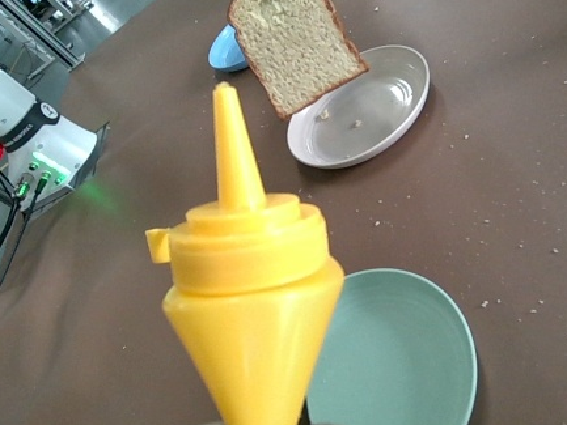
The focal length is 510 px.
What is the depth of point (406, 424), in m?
0.391
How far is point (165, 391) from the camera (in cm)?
56.3
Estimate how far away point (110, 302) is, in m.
0.721
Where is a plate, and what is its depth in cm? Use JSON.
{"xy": [363, 115], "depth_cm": 61.5}
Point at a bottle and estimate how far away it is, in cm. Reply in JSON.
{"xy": [250, 301], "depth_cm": 11.0}
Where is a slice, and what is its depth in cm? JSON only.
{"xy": [296, 46], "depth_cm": 49.8}
